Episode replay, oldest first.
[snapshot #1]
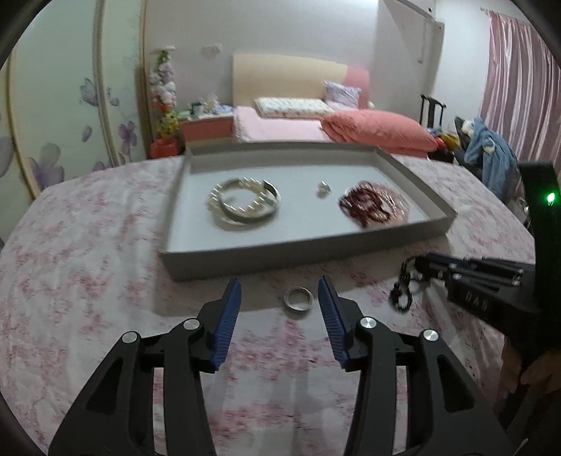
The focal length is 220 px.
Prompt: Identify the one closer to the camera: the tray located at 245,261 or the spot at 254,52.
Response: The tray located at 245,261.

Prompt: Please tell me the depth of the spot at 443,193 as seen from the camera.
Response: About 31 cm.

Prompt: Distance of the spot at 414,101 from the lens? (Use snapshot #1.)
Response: About 216 cm.

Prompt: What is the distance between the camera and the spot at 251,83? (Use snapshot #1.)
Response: About 170 cm.

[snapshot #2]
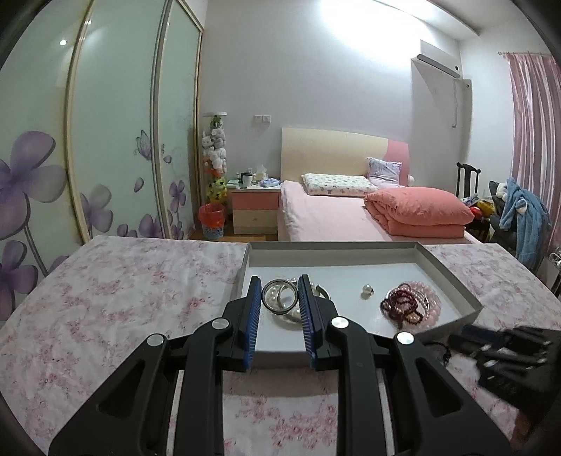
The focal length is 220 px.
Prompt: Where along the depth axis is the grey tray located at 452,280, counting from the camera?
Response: About 26 cm.

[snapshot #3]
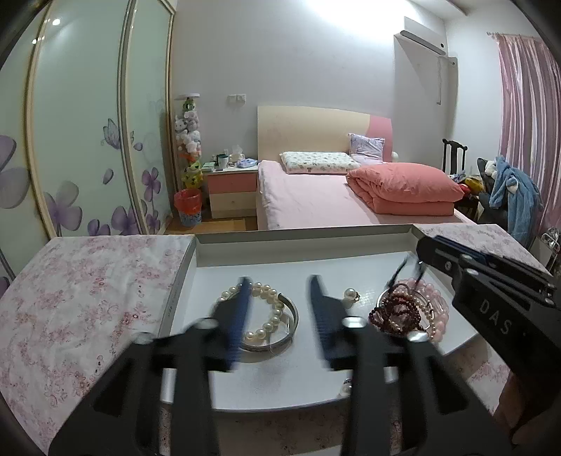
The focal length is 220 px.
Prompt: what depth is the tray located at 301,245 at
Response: About 28 cm.

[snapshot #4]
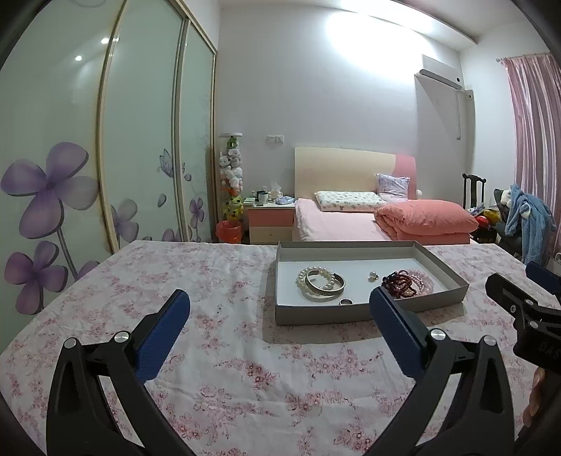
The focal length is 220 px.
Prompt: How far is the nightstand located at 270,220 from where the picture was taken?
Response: About 208 cm.

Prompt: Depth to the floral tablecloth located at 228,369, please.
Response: About 19 cm.

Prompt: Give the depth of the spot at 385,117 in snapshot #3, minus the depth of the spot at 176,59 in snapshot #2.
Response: 77 cm.

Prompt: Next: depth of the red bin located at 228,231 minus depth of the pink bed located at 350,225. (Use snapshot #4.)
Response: About 44 cm.

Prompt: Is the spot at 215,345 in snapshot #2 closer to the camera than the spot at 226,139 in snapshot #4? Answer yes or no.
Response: Yes.

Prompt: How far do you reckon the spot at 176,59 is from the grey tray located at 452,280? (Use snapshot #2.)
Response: About 206 cm.

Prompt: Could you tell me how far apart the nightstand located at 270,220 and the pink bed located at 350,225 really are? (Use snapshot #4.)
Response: About 81 cm.

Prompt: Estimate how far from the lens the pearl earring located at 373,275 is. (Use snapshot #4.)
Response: About 35 cm.

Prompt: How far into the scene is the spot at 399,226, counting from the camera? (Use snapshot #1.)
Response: About 18 cm.

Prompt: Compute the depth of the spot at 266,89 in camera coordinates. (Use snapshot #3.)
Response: About 178 cm.

